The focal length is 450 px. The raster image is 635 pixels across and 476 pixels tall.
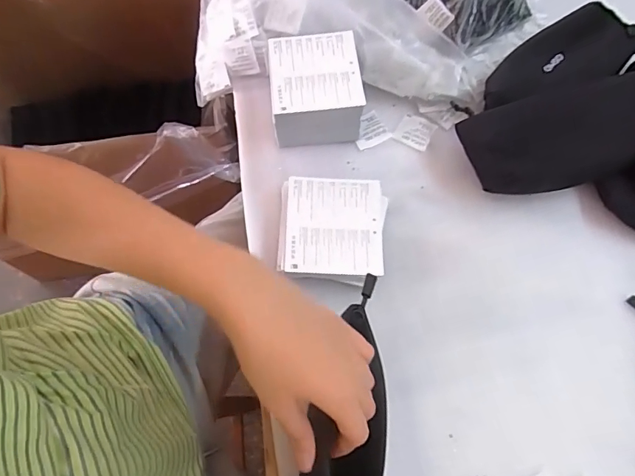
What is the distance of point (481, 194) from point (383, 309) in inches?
6.52

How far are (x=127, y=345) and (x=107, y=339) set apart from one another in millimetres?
20

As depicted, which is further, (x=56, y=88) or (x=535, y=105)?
(x=56, y=88)

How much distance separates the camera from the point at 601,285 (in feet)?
1.507

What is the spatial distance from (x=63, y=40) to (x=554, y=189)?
1080mm

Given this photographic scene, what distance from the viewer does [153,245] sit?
0.283 meters

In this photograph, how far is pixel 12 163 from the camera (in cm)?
30.3

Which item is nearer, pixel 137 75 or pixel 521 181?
pixel 521 181

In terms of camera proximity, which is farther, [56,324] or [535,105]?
[535,105]

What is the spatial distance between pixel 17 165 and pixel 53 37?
0.914 m

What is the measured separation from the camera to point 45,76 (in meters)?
1.067

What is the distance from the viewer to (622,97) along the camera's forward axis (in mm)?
466

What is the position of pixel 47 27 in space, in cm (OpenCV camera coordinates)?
(-61.8, -48.2, 99.1)

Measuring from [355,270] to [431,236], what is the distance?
10.1 cm

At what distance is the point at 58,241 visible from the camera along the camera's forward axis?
1.010ft

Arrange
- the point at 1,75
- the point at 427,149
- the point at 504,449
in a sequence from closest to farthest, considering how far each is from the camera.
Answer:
the point at 504,449 < the point at 427,149 < the point at 1,75

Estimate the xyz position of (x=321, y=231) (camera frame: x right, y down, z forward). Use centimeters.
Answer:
(0.3, -0.6, 43.1)

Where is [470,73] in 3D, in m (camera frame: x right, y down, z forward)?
(0.168, -0.183, 0.517)

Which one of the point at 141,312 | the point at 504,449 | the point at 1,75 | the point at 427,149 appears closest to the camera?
the point at 504,449

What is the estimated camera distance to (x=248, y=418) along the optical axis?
3.649 feet

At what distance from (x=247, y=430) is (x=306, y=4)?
96.6 centimetres

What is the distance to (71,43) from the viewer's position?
3.367 ft

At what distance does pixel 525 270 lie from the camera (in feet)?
1.505
